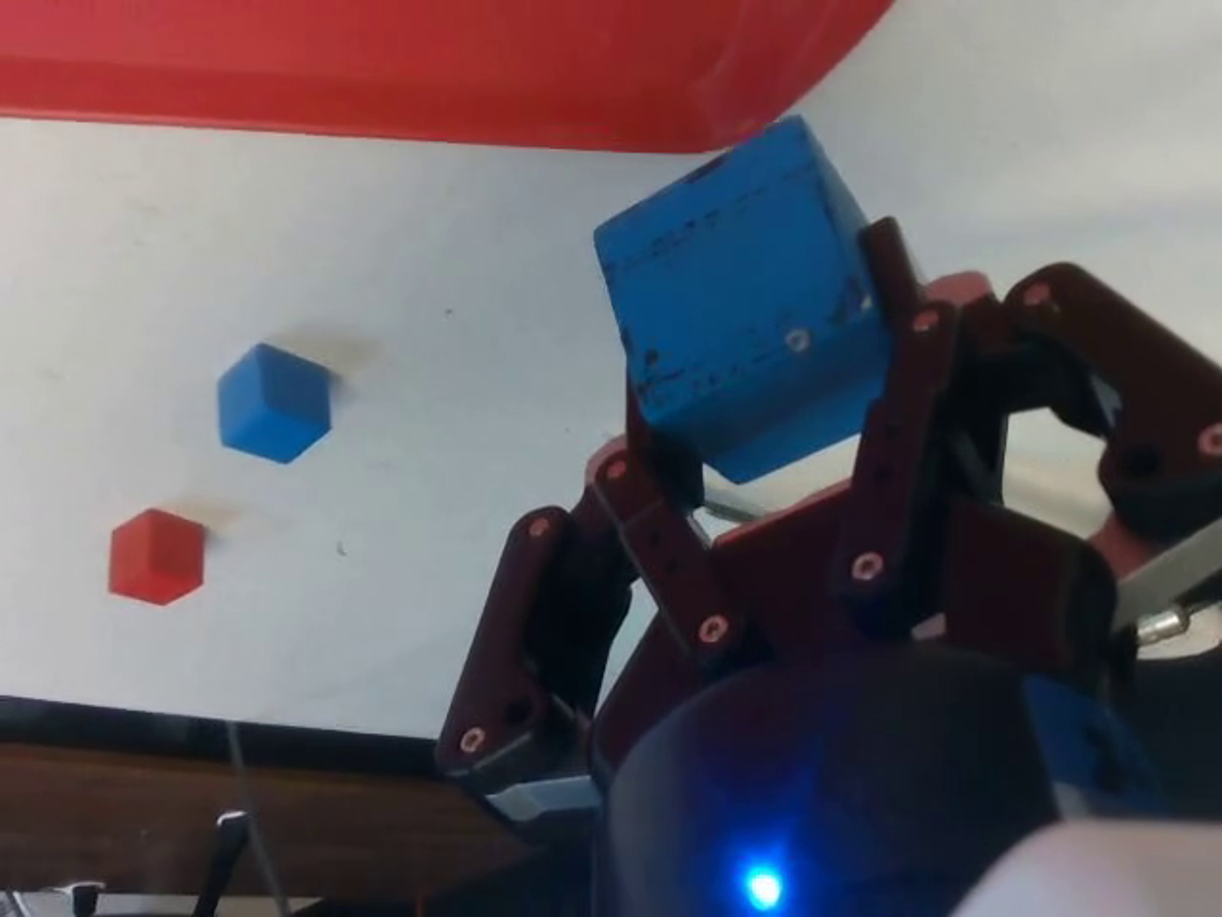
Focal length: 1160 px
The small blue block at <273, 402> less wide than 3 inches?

yep

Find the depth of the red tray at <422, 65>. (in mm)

It's about 324 millimetres away.

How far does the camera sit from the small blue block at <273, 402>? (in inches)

I'd say 16.2 inches.

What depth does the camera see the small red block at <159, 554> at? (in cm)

The camera is 50.0 centimetres from the small red block at <159, 554>.

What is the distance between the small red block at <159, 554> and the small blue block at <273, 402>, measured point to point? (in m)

Looks like 0.131 metres.

